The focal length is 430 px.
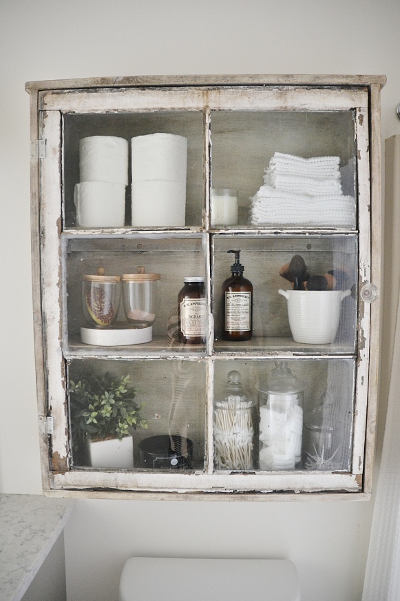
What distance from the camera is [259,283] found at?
3.81ft

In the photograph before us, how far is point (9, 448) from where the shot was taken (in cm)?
144

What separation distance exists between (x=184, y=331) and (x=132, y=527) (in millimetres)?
787

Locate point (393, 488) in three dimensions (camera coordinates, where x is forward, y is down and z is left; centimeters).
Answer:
(128, 57, -58)

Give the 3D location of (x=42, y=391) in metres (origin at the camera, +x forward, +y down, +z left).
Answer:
(1.12, 0.24, 0.41)

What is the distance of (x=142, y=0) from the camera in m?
1.36

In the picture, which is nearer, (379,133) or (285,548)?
(379,133)

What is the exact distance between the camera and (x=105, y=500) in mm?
1454

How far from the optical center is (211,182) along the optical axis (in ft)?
3.62

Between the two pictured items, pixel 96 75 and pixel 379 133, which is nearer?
pixel 379 133

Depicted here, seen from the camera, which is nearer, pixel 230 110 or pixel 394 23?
pixel 230 110

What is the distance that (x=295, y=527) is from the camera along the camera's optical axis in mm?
1445

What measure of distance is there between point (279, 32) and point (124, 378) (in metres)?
1.17

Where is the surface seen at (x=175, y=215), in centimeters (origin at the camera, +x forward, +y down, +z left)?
(111, -22, 6)

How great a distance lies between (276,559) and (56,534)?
71 centimetres

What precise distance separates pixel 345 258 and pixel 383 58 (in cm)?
72

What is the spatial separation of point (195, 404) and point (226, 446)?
144 mm

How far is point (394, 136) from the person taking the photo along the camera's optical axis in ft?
4.18

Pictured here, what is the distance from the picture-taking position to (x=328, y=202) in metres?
1.11

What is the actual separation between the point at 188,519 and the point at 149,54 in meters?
1.54

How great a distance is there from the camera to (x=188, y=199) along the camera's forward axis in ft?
3.65
